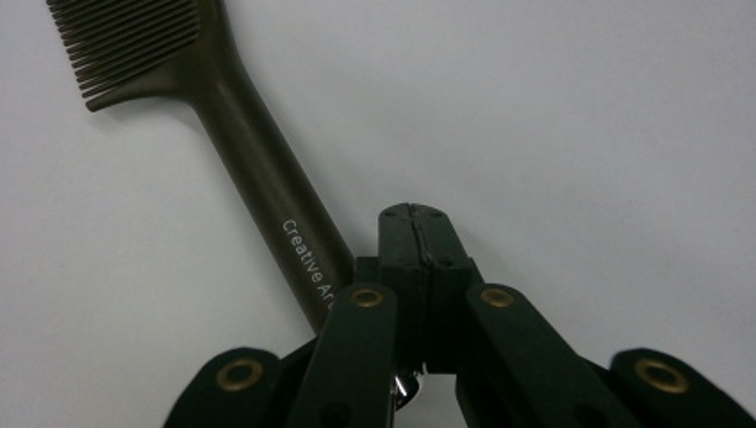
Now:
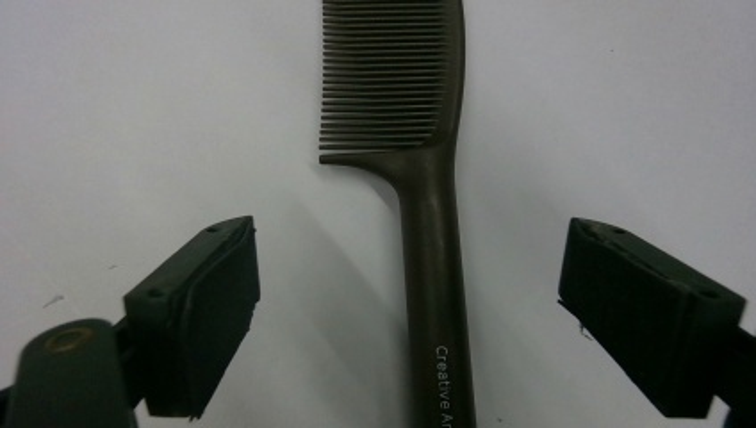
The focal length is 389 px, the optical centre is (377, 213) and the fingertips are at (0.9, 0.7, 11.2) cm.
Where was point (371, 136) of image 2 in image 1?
[134, 55]
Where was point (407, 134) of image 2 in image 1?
[172, 37]
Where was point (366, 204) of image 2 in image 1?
[174, 140]
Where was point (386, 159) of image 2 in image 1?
[158, 73]
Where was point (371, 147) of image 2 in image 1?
[139, 67]
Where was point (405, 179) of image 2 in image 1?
[187, 82]
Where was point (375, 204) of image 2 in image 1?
[181, 134]
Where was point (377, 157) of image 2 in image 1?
[148, 76]
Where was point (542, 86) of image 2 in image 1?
out of view
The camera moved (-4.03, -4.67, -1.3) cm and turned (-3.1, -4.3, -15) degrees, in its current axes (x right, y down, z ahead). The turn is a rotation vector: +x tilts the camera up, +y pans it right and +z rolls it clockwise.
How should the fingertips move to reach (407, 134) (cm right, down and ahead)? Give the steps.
Same point in image 1: (172, 37)
Lens distortion: small
With the camera's turn undone = (172, 37) rotated by (3.1, 4.3, 15) degrees = (257, -27)
Shift in y = -27 - 134 = -161 px
Pixels from centre = -27 - 213 = -240 px
Depth = (focal length · move down - pixels from centre · move ahead) / shift = (389 · (-4.67) - (-240) · (-1.3)) / (-161) = (-1816.63 - 312) / (-161) = -2128.63 / (-161) = 13.2 cm
Right of the camera = (x - centre x) · depth / focal length = (407 - 377) · 13.2 / 389 = 1.0 cm
Down from the camera = (y - centre y) · depth / focal length = (134 - 213) · 13.2 / 389 = -2.7 cm
From the fingertips = (right, down, depth) - fingertips = (1.0, -2.7, 13.2) - (0.9, 0.7, 11.2) = (0.1, -3.4, 2.0) cm
Between the fingers? no
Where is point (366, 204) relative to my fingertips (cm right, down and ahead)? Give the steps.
Same point in image 1: (174, 140)
Lens distortion: small
With the camera's turn undone = (174, 140) rotated by (3.1, 4.3, 15) degrees = (234, 75)
Shift in x = 234 - 366 = -132 px
Pixels from centre = 234 - 377 = -143 px
Depth = (focal length · move right - pixels from centre · move ahead) / shift = (389 · (-4.03) - (-143) · (-1.3)) / (-132) = (-1567.67 - 185.9) / (-132) = -1753.57 / (-132) = 13.3 cm
Right of the camera = (x - centre x) · depth / focal length = (366 - 377) · 13.3 / 389 = -0.4 cm
Down from the camera = (y - centre y) · depth / focal length = (204 - 213) · 13.3 / 389 = -0.3 cm
From the fingertips = (right, down, depth) - fingertips = (-0.4, -0.3, 13.3) - (0.9, 0.7, 11.2) = (-1.3, -1.0, 2.1) cm
Between the fingers? no
